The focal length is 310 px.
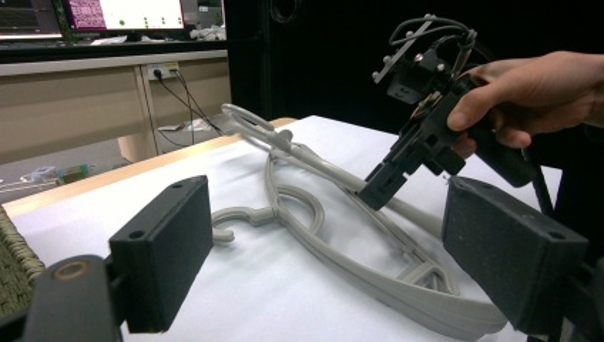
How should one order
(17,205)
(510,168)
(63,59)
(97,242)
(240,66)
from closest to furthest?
(510,168) → (97,242) → (17,205) → (63,59) → (240,66)

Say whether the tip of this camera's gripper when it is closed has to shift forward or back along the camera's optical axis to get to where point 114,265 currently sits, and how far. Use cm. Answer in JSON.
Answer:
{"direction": "back", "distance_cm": 4.7}

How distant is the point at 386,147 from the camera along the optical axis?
0.573 m

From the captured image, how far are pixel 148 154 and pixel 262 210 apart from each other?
1.603 metres

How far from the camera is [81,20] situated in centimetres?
146.6

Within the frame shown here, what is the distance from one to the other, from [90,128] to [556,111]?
1.725 metres

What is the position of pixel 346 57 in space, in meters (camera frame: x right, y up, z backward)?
(0.170, 0.430, -1.172)

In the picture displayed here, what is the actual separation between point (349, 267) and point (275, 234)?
10.3cm

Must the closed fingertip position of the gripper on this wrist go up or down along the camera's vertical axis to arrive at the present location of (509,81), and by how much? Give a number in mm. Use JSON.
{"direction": "up", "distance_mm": 76}

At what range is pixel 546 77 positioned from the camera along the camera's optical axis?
23.0 centimetres

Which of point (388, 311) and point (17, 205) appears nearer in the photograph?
point (388, 311)

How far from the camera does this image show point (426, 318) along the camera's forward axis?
0.237 metres

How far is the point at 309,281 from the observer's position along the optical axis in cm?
28.6

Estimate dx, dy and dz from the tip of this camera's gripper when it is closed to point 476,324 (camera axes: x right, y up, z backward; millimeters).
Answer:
(111, -99, -98)

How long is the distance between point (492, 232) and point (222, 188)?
0.397 m

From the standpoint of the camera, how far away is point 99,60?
1317mm

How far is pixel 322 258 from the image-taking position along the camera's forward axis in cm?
30.6

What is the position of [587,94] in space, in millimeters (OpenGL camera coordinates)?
(220, 59, -236)

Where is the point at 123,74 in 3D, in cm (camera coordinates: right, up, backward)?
(-84.9, 45.6, -145.6)

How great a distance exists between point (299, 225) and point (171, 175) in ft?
0.832

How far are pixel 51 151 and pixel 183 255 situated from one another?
1.718m

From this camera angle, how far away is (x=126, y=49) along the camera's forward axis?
51.12 inches

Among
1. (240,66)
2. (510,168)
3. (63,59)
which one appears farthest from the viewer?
(240,66)

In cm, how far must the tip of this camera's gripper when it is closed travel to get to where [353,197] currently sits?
30.1

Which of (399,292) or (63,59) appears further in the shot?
(63,59)

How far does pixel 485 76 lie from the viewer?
0.843 feet
